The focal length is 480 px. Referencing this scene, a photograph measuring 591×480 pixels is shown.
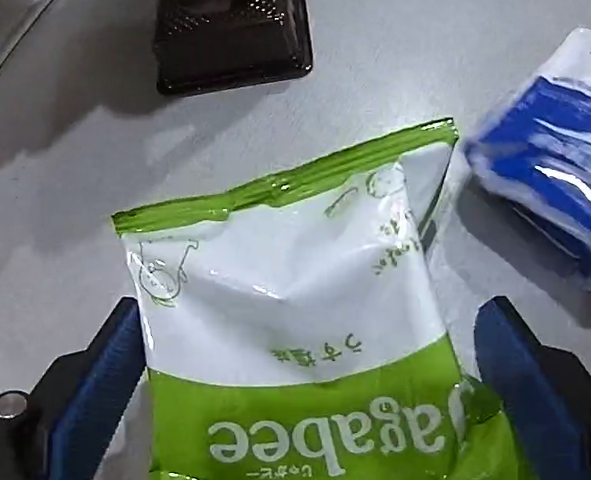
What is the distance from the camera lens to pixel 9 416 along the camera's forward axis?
0.07 m

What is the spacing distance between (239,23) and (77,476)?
13.2 cm

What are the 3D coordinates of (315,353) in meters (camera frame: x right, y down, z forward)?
(0.004, 0.025, 0.104)

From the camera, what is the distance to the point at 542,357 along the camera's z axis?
0.09 meters

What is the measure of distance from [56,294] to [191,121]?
0.07 meters

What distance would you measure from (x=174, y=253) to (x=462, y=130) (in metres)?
0.09

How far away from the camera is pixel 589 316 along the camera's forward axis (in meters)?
0.11

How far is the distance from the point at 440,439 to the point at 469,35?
0.426ft

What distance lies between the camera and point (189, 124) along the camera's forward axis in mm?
153

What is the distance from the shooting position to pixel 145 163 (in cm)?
15.0

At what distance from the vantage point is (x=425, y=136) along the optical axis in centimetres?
10.8

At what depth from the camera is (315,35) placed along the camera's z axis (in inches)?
6.21

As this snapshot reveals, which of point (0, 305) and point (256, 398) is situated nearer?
point (256, 398)

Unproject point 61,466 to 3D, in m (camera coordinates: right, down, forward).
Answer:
(-0.039, 0.039, 0.068)

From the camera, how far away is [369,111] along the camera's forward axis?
14.5cm

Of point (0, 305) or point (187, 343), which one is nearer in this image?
point (187, 343)

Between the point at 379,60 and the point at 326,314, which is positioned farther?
the point at 379,60

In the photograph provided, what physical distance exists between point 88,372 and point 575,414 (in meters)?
0.09

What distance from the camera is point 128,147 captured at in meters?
0.15

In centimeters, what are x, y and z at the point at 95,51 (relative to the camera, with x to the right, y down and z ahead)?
(-8.3, -7.4, 17.3)

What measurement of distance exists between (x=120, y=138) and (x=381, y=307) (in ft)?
0.35
